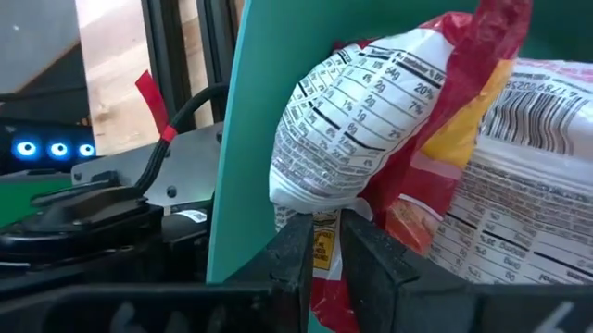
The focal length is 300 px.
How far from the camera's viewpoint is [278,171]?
0.099m

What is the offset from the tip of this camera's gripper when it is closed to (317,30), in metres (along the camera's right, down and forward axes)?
(-0.002, -0.080, 0.022)

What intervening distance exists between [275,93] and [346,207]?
62mm

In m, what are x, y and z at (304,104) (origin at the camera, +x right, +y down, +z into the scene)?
(0.002, -0.021, 0.098)

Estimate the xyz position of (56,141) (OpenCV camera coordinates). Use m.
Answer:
(-1.112, -0.124, 1.358)

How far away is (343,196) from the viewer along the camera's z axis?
0.096 meters

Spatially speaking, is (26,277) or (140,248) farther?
(140,248)

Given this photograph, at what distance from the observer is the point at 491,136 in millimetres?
98

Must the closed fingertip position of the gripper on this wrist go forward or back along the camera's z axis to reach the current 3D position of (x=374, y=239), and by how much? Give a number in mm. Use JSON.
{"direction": "back", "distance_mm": 31}

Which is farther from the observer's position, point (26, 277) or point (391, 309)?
point (26, 277)

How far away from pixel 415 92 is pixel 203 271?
0.445 ft

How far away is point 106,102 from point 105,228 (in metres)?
0.224

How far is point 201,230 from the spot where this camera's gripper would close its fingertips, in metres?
0.096

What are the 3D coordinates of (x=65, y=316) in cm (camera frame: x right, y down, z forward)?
(-2.8, 1.8, 3.6)

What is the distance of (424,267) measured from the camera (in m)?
0.064

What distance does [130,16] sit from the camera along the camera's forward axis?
0.263 metres

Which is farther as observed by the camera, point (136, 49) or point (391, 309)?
point (136, 49)

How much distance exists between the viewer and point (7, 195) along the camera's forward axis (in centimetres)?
116.9

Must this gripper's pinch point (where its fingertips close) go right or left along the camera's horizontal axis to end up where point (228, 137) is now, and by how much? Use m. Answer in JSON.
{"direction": "left", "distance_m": 0.040}

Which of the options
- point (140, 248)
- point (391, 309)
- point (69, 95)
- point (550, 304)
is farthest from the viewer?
point (69, 95)

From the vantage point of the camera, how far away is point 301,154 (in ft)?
0.309

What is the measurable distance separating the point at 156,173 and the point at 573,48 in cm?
22.5

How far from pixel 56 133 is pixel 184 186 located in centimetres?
155.6

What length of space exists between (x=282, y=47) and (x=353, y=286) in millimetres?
99

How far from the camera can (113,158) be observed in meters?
0.245

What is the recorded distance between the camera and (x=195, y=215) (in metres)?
0.191

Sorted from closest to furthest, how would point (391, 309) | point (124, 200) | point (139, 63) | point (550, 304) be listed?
point (550, 304) → point (391, 309) → point (124, 200) → point (139, 63)
